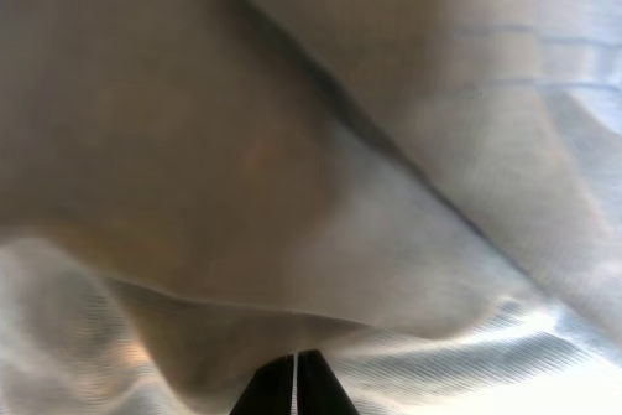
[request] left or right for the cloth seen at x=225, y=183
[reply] left
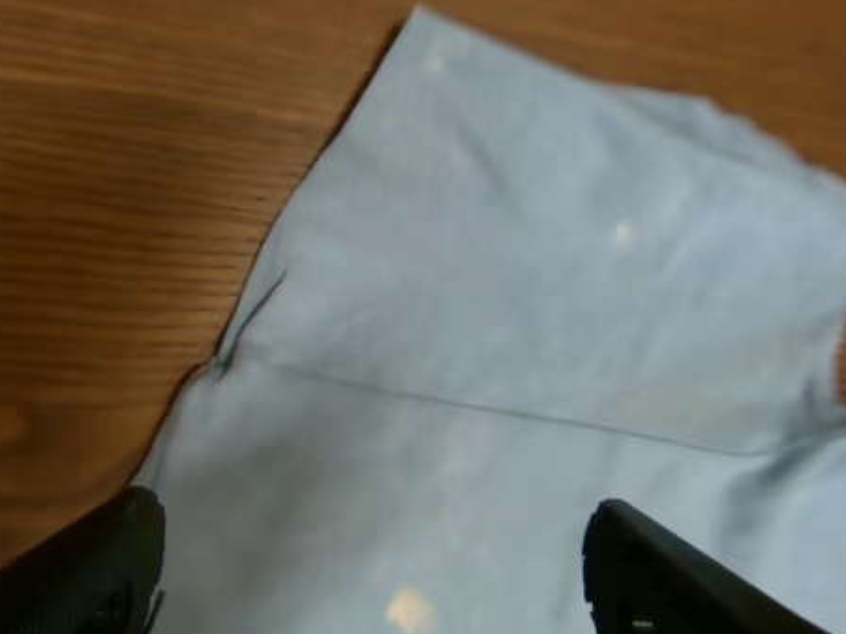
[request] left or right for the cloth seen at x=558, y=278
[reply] right
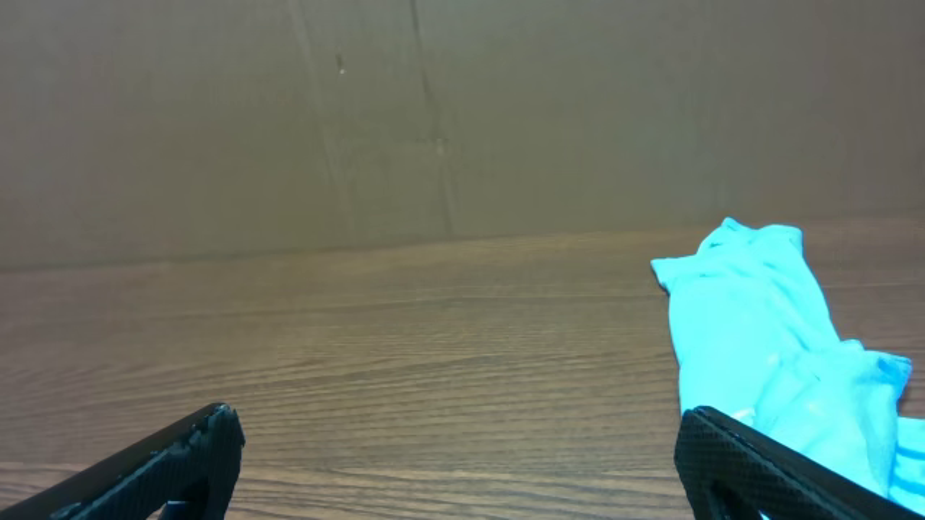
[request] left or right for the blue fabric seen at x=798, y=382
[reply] right
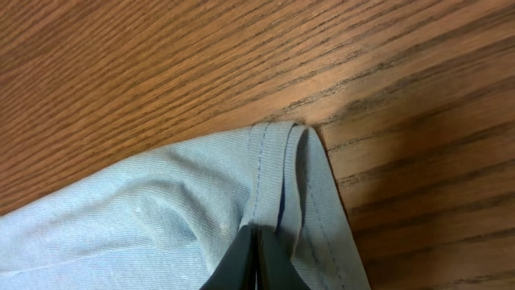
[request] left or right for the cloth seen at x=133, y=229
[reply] left
